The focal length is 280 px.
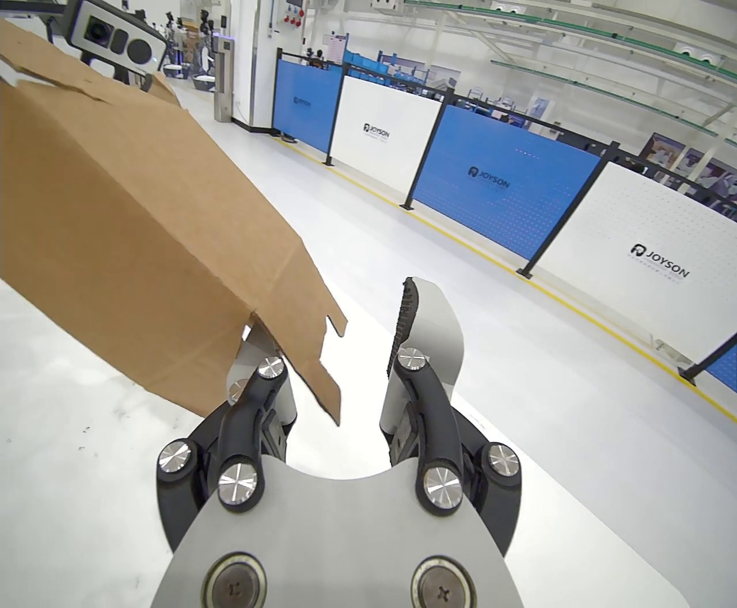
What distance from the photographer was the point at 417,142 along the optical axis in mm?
2640

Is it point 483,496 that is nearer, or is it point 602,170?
point 483,496

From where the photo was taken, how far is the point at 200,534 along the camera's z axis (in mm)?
52

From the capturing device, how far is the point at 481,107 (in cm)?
226.7

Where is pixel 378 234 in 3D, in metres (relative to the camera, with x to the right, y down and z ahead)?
(0.207, -0.482, 2.226)

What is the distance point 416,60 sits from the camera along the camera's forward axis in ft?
11.05

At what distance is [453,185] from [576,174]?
96.1 cm

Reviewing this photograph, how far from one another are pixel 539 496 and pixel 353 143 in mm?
3440

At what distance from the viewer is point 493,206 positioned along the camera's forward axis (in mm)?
2333

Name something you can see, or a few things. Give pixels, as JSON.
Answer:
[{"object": "carton", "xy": [143, 242]}]

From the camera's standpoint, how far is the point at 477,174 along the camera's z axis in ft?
7.71

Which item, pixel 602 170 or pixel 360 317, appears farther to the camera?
pixel 602 170

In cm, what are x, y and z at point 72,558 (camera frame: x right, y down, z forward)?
(-23.8, 22.8, 20.6)

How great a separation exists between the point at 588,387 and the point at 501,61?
3.77 meters

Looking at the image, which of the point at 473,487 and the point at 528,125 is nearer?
the point at 473,487

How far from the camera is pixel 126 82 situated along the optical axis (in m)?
0.21

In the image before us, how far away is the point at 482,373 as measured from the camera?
134.0 cm

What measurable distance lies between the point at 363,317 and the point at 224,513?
1.530 feet
